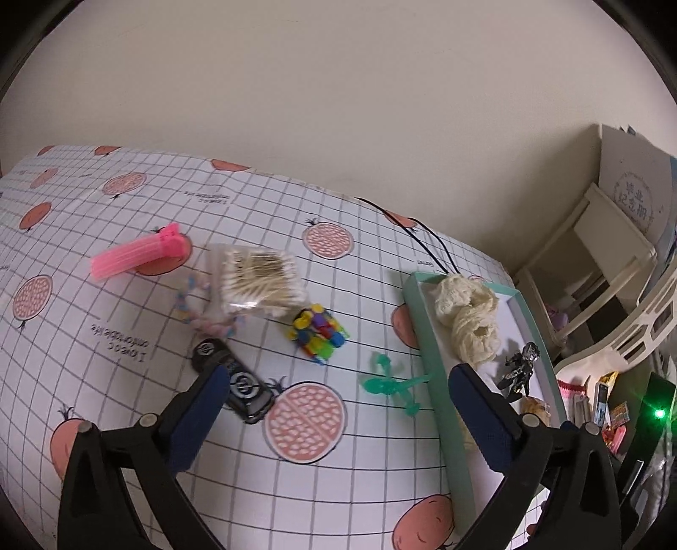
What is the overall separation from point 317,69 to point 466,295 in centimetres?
36.9

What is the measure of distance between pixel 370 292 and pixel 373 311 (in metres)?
0.024

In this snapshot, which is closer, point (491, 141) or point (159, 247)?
point (159, 247)

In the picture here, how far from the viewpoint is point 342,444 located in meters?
0.176

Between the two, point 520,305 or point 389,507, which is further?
point 520,305

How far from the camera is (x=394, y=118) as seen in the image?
328mm

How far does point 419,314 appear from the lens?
0.262 m

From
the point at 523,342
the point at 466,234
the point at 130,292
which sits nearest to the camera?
the point at 130,292

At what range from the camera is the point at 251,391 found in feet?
0.507

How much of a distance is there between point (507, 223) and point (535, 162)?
0.488 feet

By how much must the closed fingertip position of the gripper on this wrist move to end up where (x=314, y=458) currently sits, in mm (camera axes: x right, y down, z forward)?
(-16, 90, 33)

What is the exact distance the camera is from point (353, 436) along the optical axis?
0.183 meters

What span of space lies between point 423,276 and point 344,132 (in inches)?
10.09

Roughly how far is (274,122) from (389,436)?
17.36 inches

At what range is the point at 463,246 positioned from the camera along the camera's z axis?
432 millimetres

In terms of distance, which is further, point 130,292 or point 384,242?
point 384,242

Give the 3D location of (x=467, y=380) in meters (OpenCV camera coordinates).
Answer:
(0.052, 0.036, 0.089)

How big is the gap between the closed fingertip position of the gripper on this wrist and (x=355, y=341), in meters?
0.112

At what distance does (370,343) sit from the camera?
24.4cm

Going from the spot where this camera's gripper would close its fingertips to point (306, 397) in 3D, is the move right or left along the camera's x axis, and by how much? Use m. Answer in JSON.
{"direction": "left", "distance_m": 0.024}

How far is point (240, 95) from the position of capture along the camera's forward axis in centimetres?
30.1

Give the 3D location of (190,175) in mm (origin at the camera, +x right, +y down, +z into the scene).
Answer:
(-214, -169, 310)

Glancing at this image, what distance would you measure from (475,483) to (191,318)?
0.300 m

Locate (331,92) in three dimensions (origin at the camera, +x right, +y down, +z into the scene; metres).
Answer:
(-0.009, -0.294, 0.303)

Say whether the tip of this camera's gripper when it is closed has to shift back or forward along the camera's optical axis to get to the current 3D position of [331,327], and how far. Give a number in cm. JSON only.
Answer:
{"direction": "forward", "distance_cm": 6.7}

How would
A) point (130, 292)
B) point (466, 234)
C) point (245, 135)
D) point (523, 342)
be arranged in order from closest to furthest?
point (130, 292) → point (523, 342) → point (245, 135) → point (466, 234)

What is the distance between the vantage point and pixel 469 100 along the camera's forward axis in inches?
11.08
